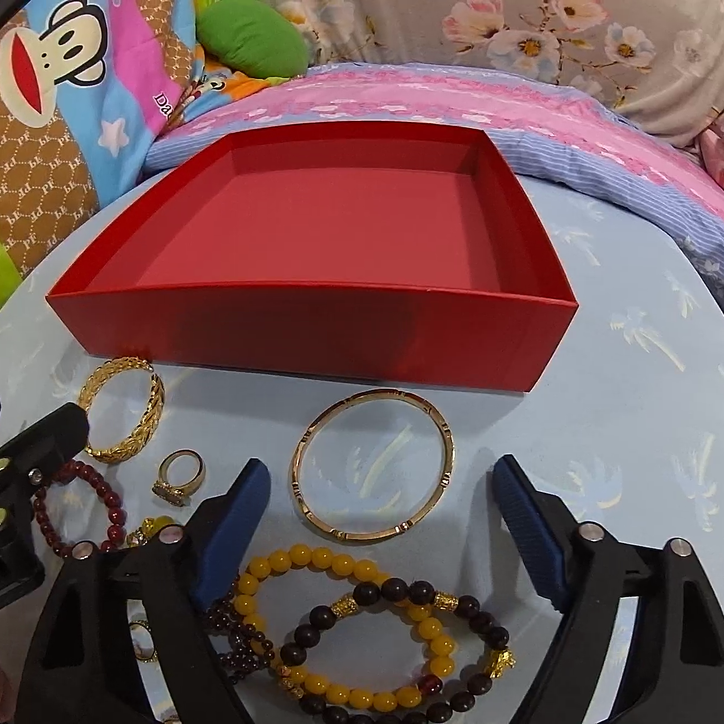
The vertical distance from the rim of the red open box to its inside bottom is 5.1 cm.
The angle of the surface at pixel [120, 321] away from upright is 2 deg.
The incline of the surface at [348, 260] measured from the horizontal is 2 deg.
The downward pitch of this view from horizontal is 52 deg.
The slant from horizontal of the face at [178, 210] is 89 deg.
